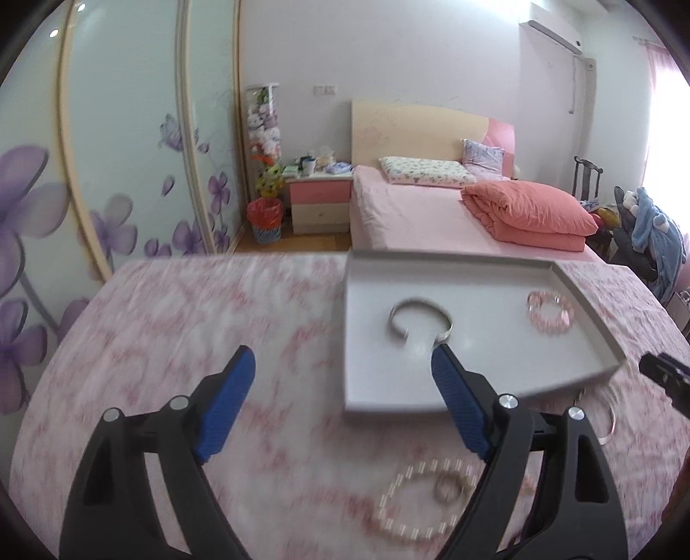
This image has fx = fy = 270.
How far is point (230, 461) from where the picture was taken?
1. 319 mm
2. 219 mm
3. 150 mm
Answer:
3
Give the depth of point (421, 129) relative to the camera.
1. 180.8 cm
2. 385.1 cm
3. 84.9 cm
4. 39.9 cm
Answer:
1
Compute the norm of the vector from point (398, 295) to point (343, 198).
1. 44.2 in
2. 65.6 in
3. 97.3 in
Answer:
2
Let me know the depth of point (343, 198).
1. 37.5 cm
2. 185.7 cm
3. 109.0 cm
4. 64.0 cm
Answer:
2
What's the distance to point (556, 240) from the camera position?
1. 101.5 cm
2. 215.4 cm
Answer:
1
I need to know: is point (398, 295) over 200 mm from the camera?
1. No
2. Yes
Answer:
2
